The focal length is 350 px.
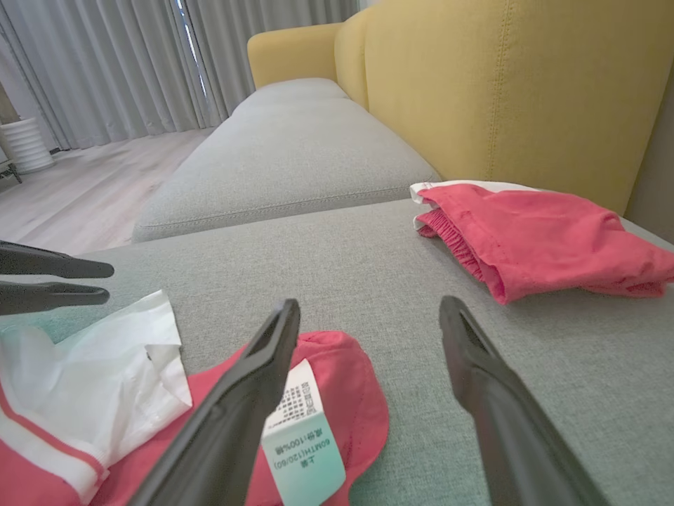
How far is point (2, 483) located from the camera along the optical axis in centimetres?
13.5

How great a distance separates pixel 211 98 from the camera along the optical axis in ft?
11.044

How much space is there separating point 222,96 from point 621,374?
3722 mm

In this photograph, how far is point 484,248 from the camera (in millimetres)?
215

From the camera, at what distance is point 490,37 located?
1.543ft

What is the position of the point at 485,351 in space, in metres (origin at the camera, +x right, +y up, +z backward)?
(0.037, -0.024, -0.081)

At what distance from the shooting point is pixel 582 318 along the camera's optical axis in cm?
20.6

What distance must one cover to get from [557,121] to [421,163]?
21.9 cm

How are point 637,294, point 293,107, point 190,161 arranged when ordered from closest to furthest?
point 637,294 → point 190,161 → point 293,107

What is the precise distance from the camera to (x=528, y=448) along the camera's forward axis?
5.6cm

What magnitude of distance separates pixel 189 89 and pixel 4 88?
1314mm

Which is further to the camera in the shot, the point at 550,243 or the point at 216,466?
the point at 550,243

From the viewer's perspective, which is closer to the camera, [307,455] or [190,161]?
[307,455]

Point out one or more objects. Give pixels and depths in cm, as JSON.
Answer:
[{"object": "white care label", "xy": [300, 422], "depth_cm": 12.5}, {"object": "yellow backrest", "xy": [511, 92], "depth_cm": 47.9}]

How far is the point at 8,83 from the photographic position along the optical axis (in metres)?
2.902

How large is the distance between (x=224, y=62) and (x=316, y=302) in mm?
3576

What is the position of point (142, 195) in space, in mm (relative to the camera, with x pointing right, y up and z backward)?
(-999, 294, -1875)

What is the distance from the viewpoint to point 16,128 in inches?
103.91
